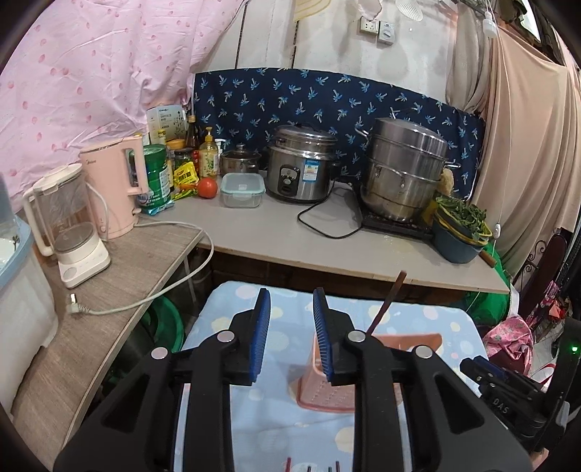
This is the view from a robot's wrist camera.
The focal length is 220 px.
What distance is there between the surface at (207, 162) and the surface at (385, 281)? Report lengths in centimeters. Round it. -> 79cm
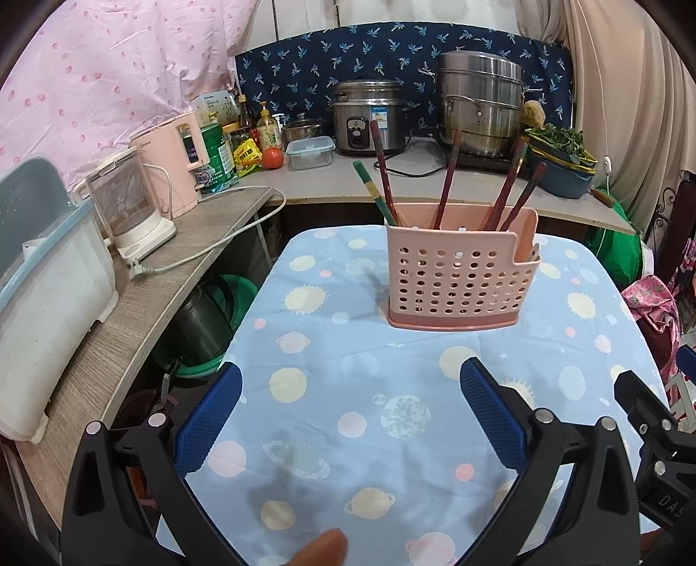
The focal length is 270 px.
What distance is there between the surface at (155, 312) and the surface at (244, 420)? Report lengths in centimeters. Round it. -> 20cm
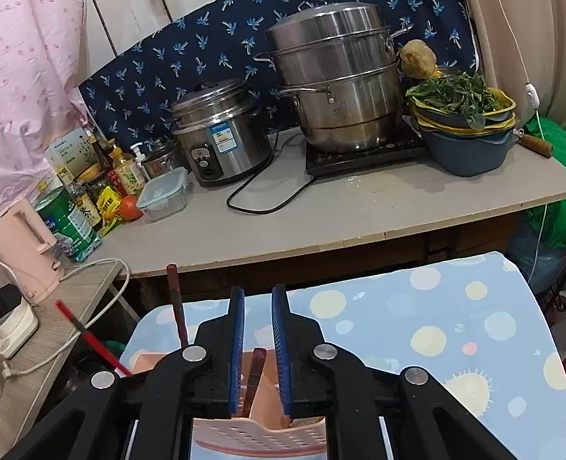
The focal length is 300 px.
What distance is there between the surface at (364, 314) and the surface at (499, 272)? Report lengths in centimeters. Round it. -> 23cm
